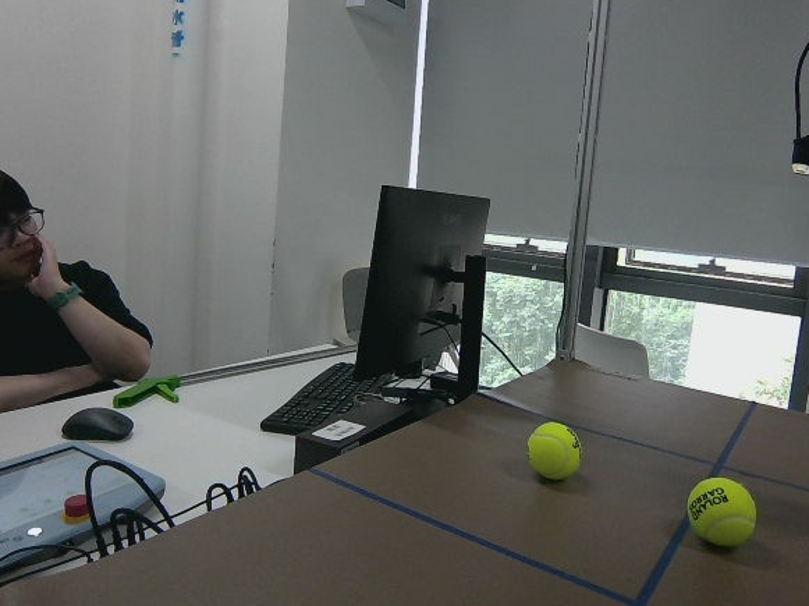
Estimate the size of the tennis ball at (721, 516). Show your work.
True span ≈ 6.6 cm
Endpoints: (721, 478), (721, 545)
Span in the image = 545 - 478 = 67 px
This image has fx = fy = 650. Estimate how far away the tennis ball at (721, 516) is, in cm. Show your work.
Depth = focal length × true span / span in the image = 650 × 6.6 / 67 = 64.0 cm
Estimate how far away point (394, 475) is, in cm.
77.8
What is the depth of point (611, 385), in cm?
126.5
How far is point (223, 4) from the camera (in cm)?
239.5
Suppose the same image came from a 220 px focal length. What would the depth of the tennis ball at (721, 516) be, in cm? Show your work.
Depth = focal length × true span / span in the image = 220 × 6.6 / 67 = 21.7 cm
